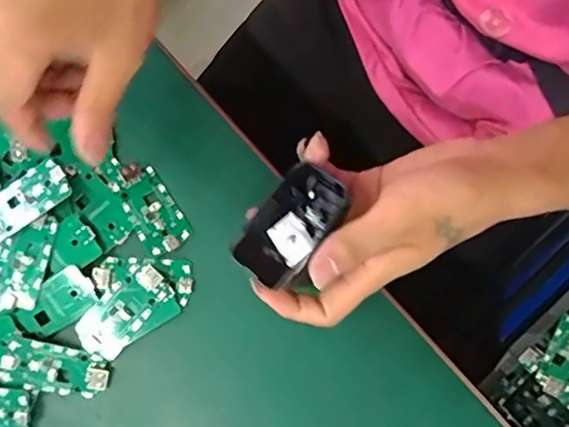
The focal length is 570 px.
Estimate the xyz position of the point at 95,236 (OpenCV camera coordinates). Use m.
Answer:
(-0.123, 0.015, 0.366)

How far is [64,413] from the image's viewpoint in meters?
0.357

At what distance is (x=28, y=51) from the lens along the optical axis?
26.5 cm

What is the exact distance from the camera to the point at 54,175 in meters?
0.360

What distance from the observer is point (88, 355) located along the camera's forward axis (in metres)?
0.355

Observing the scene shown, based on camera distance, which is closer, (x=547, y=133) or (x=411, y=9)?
(x=547, y=133)

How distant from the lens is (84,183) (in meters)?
0.375

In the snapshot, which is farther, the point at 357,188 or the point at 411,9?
the point at 411,9

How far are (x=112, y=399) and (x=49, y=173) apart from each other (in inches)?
5.87

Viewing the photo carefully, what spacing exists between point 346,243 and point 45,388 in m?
0.214

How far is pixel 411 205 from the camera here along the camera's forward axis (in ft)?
0.943

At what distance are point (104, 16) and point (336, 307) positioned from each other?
19.4 centimetres

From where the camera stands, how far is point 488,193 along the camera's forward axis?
28.9 cm

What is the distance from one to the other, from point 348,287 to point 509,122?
0.264m

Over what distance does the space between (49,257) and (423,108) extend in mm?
338

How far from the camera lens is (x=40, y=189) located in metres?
0.361

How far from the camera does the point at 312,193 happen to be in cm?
32.4

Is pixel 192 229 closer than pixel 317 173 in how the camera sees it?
No

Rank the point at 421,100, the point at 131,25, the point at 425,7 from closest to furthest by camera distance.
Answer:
the point at 131,25, the point at 425,7, the point at 421,100

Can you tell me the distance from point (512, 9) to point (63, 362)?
15.30 inches

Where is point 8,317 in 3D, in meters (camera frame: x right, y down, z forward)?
(-0.172, 0.065, 0.350)

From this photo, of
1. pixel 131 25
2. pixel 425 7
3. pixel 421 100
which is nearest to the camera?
pixel 131 25

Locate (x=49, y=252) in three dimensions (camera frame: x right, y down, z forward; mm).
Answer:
(-150, 25, 358)
